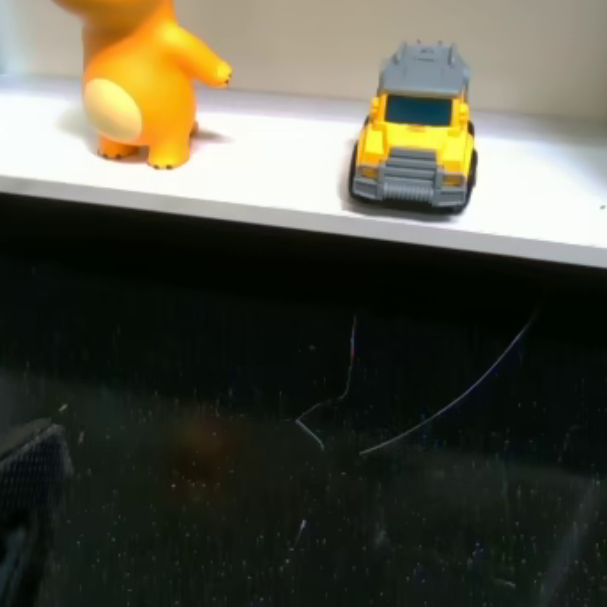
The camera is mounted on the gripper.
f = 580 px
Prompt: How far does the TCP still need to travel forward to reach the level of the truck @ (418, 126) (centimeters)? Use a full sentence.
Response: Moving straight along its axis, the tool tip reaches the level of the truck @ (418, 126) after 20.7 cm.

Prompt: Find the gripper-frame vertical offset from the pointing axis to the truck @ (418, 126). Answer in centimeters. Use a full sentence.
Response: The TCP, moving up or down in the gripper's own frame to center on the truck @ (418, 126), needs to go 2.3 cm up.

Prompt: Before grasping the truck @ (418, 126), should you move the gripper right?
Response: Yes.

